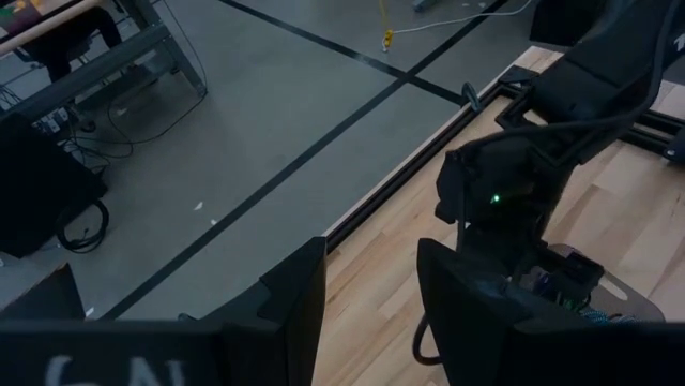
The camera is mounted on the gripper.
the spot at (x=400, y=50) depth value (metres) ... 2.37
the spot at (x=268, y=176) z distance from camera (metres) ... 1.95
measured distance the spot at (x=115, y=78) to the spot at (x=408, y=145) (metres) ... 2.19
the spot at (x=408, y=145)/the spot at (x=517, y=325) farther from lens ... spot at (x=408, y=145)
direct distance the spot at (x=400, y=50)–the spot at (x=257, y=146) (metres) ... 1.18
